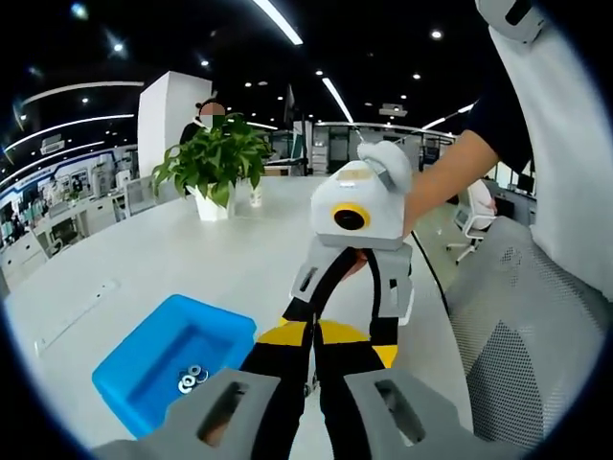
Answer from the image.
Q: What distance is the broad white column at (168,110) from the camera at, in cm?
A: 200.6 cm
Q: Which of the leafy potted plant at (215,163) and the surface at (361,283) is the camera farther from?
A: the leafy potted plant at (215,163)
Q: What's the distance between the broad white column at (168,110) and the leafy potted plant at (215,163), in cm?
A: 290.6 cm
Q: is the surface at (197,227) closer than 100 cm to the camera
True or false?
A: true
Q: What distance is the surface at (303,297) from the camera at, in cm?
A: 17.3 cm
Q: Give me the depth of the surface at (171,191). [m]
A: 2.348 m
